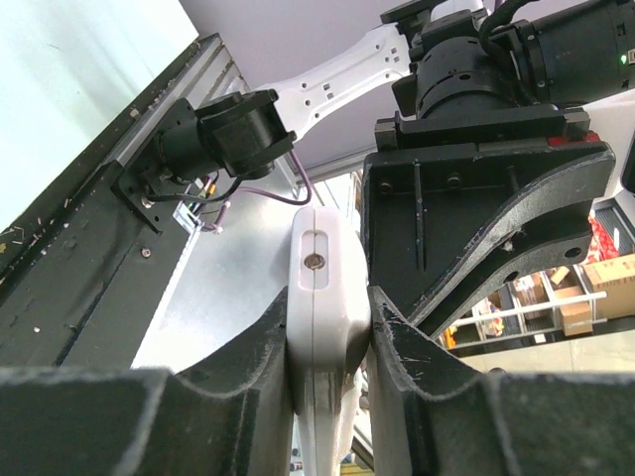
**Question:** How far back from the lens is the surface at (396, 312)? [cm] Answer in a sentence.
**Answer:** The z-distance from the camera to the surface at (396, 312) is 11.1 cm.

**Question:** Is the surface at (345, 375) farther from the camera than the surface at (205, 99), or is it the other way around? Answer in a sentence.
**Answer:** Between the surface at (205, 99) and the surface at (345, 375), the one that lies farther from the camera is the surface at (205, 99).

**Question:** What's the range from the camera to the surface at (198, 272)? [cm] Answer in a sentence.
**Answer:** The depth of the surface at (198, 272) is 51.0 cm.

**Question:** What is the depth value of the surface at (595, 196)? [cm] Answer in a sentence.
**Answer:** The surface at (595, 196) sits 17.0 cm from the camera.

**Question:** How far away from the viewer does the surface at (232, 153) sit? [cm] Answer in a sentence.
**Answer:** The scene depth at the surface at (232, 153) is 44.0 cm.

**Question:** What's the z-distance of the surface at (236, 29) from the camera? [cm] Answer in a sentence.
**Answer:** The camera sees the surface at (236, 29) at a depth of 68.9 cm.

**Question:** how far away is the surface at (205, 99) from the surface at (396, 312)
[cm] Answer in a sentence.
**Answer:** The actual distance between the surface at (396, 312) and the surface at (205, 99) is close to 58.2 cm.

